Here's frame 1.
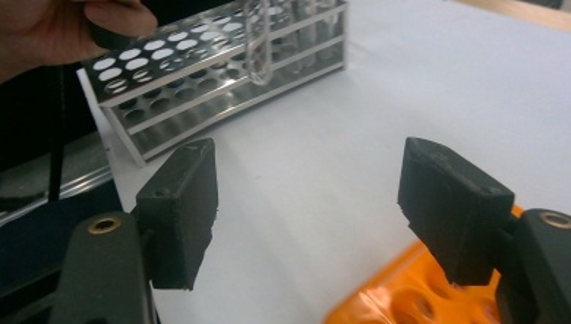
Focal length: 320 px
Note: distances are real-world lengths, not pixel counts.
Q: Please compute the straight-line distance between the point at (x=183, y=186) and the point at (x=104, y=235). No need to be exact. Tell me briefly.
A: 2 centimeters
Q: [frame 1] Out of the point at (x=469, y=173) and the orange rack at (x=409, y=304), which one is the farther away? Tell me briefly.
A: The orange rack at (x=409, y=304) is further.
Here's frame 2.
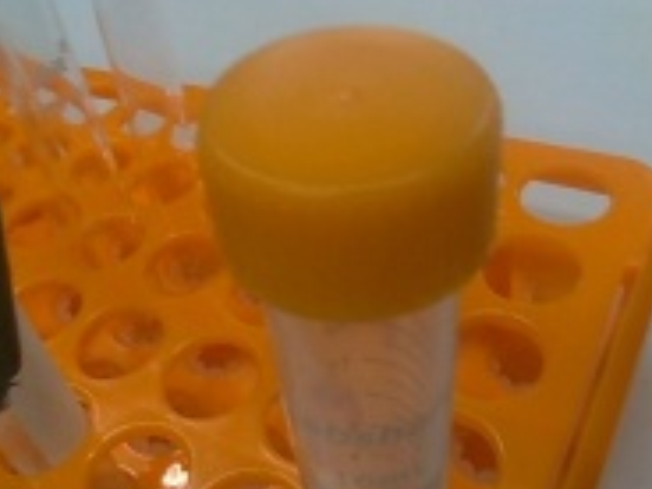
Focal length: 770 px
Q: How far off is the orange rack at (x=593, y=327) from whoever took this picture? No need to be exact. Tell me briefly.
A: Roughly 14 centimeters.
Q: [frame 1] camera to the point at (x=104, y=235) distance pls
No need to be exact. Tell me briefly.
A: Its depth is about 7 centimeters.
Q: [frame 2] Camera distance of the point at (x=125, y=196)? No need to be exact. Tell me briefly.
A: The camera is 18 centimeters from the point at (x=125, y=196).
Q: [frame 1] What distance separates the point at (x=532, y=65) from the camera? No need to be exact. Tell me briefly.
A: 33 centimeters from the camera.
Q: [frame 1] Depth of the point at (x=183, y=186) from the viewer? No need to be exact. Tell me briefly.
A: I'd estimate 8 centimeters.
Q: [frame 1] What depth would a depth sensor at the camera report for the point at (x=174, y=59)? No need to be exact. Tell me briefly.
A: 27 centimeters, roughly.
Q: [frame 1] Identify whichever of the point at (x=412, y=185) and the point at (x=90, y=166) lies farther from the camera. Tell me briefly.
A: The point at (x=90, y=166) is further away.
